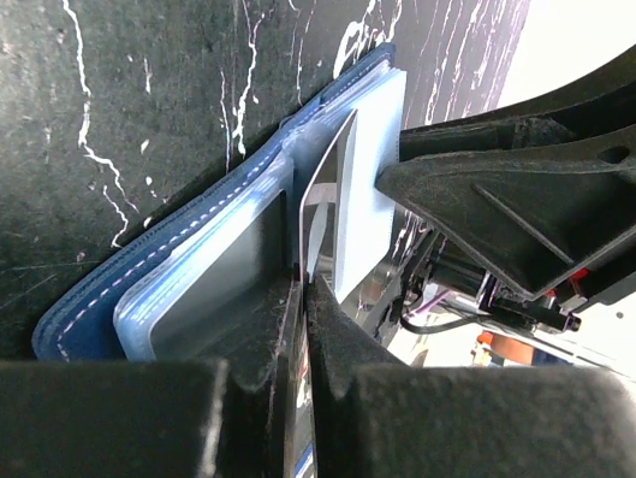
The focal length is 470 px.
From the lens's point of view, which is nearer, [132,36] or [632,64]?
[132,36]

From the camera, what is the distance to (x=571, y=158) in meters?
0.16

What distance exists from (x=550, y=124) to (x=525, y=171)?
0.04 m

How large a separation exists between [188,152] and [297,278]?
0.176ft

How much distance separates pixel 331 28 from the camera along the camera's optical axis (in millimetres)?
136

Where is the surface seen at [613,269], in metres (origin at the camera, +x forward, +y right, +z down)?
(0.182, 0.113, 0.012)

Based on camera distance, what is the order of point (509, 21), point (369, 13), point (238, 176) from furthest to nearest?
point (509, 21), point (369, 13), point (238, 176)

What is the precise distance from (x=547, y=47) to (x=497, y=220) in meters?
0.55

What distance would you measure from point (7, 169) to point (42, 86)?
1.3 centimetres

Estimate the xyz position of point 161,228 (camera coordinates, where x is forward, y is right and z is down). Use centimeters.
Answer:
(9.8, -3.3, -0.2)

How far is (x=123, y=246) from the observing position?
0.09 metres

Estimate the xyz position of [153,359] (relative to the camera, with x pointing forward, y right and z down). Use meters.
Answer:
(0.096, -0.034, 0.025)

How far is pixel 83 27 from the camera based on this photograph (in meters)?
0.07

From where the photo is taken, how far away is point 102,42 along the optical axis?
0.07 meters

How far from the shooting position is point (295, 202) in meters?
0.14

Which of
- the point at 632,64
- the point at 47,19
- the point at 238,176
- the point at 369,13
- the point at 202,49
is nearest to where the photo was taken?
the point at 47,19

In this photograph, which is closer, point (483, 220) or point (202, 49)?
point (202, 49)

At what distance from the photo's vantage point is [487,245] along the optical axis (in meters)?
0.19

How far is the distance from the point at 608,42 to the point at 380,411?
704 millimetres

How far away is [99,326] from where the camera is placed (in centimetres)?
8.7

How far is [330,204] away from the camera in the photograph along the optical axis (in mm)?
156

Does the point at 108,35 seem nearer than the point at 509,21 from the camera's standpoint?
Yes

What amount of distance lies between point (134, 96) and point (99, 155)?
0.01 m
